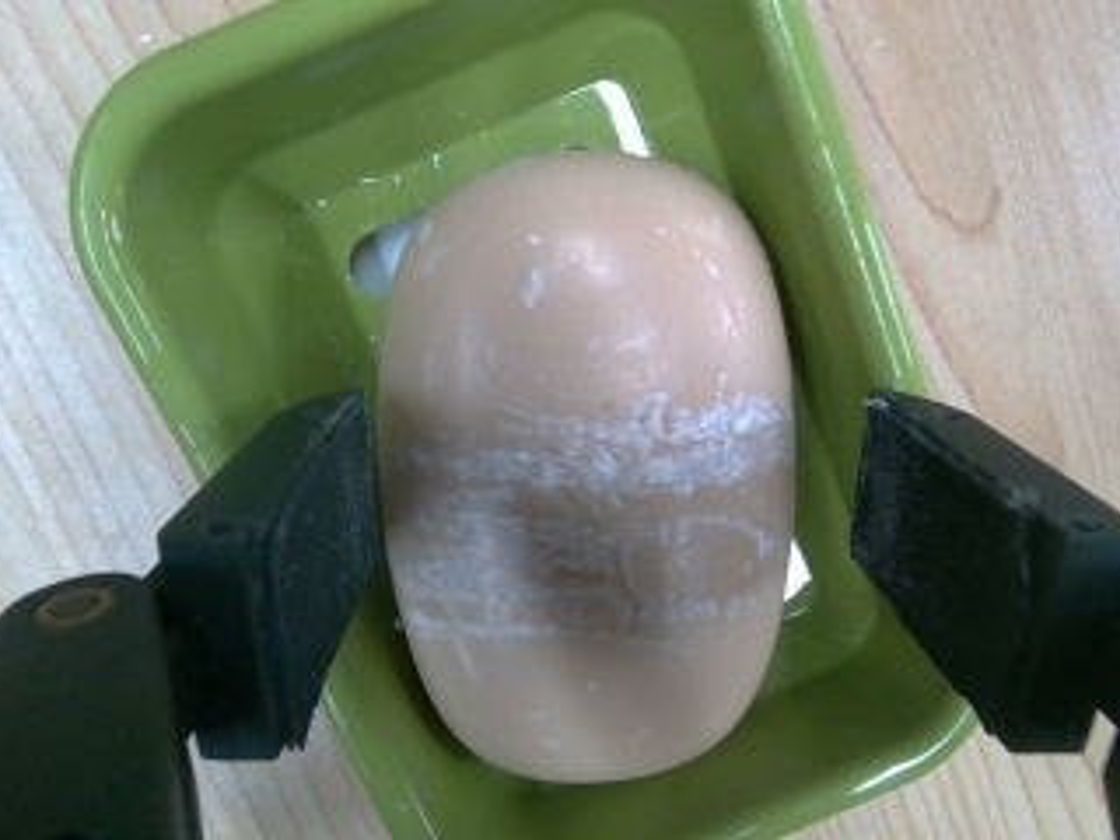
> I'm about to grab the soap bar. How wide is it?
47 mm
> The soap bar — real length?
81 mm
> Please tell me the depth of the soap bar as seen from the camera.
81 mm
